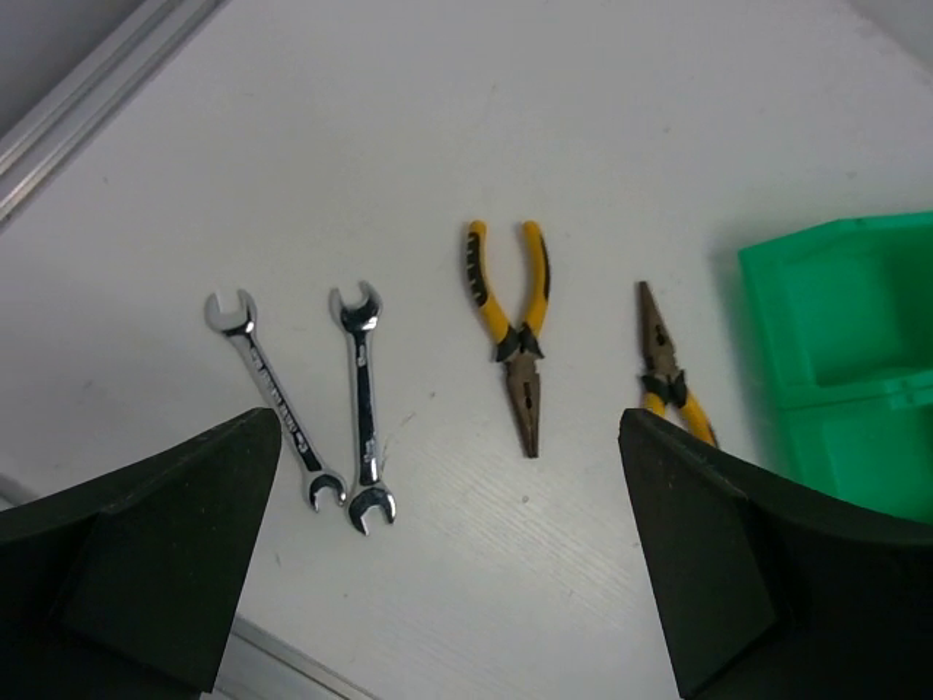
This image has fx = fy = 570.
Is the pliers at pixel (516, 346) to your left, gripper-wise?
Nope.

The gripper needs to line up with the small wrench at pixel (238, 324); what side-to-side move does that take, in cm?
Left by 13.7 cm.

Would a 10 cm advance of the TCP along its approach vector fall short of the pliers at pixel (516, 346)?
Yep.

Please estimate how far the small wrench at pixel (238, 324) lies ahead of the gripper tips along its pointing axis. Measure in cm.
15.5 cm.

